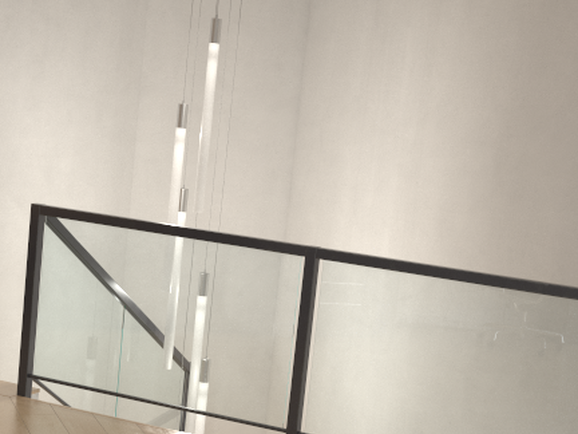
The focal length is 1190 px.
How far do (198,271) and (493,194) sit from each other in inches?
66.0

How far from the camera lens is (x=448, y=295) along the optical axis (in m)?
5.26

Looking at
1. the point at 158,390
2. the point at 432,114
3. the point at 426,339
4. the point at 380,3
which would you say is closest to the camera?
the point at 426,339

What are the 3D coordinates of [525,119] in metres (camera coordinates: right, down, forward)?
(1.22, -0.50, 6.10)

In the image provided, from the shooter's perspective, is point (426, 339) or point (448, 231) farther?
point (448, 231)

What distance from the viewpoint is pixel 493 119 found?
640 centimetres

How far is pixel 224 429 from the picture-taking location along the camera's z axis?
9206 mm

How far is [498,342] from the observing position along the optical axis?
17.0 feet

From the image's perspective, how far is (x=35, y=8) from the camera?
24.5ft

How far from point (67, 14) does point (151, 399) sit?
298 centimetres

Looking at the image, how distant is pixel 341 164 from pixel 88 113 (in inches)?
68.7

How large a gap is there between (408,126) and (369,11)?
3.51 ft

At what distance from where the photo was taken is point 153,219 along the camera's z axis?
883cm

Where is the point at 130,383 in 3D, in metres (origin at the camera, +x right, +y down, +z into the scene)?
(-0.79, 0.84, 5.95)

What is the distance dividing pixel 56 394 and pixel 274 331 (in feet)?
5.06

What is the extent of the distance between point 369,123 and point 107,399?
2.49 m

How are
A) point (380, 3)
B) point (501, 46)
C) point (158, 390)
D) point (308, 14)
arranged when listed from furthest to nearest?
point (308, 14), point (380, 3), point (501, 46), point (158, 390)

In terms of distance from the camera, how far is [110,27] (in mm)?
8245

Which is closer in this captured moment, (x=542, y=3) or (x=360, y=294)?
(x=360, y=294)

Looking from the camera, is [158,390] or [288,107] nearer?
[158,390]

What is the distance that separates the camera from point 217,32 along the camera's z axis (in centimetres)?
687

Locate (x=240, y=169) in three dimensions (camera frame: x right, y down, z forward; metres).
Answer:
(-0.36, -0.35, 9.02)

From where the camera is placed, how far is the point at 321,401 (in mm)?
5529
